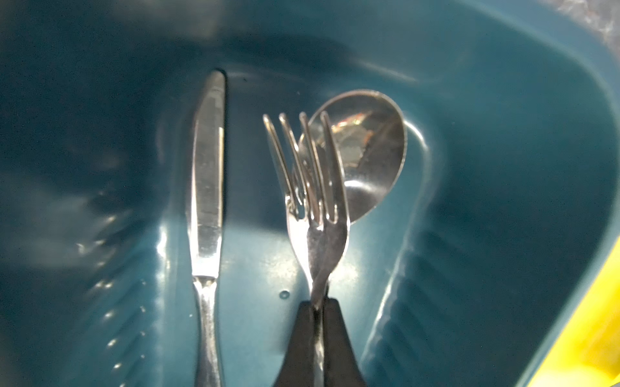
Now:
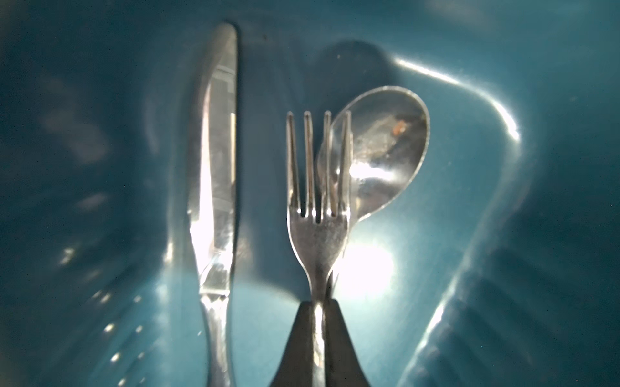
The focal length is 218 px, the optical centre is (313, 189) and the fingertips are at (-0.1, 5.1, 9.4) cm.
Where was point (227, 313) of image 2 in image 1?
[215, 297]
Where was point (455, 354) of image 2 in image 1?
[404, 321]
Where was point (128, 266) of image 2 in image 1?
[131, 256]
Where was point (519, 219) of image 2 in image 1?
[437, 209]
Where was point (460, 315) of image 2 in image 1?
[404, 289]
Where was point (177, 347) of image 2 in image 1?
[170, 329]
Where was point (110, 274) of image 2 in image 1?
[114, 265]
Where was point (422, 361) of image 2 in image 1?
[380, 331]
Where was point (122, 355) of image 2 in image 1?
[119, 340]
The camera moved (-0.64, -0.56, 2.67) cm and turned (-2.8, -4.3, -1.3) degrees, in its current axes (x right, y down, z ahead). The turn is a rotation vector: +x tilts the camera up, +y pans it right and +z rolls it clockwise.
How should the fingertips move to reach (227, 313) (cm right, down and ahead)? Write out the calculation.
In image 1: (215, 297)
Lens distortion: small
With the camera's turn undone = (215, 297) rotated by (2.8, 4.3, 1.3) degrees = (234, 279)
Parallax in y = 279 - 313 = -34 px
Pixels from centre = 279 - 189 = 90 px
Depth = (focal length * move down - pixels from centre * move ahead) / parallax = (218 * (-0.56) - 90 * 2.67) / (-34) = (-122.08 - 240.3) / (-34) = -362.38 / (-34) = 10.7 cm
Right of the camera ≈ -4.2 cm
Down from the camera ≈ 5.8 cm
Offset = (right, down, depth) - fingertips = (-4.2, 5.8, 10.7) - (-0.1, 5.1, 9.4) = (-4.1, 0.7, 1.3) cm
Between the fingers? maybe
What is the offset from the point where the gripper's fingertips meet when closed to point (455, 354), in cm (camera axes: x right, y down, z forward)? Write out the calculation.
In image 1: (404, 321)
Lens distortion: small
With the camera's turn undone = (404, 321) rotated by (2.8, 4.3, 1.3) degrees = (418, 313)
Parallax in y = 313 - 354 = -41 px
Pixels from centre = 313 - 189 = 124 px
Depth = (focal length * move down - pixels from centre * move ahead) / parallax = (218 * (-0.56) - 124 * 2.67) / (-41) = (-122.08 - 331.08) / (-41) = -453.16 / (-41) = 11.1 cm
Right of the camera ≈ 7.3 cm
Down from the camera ≈ 7.9 cm
Offset = (right, down, depth) - fingertips = (7.3, 7.9, 11.1) - (-0.1, 5.1, 9.4) = (7.4, 2.8, 1.7) cm
Between the fingers? no
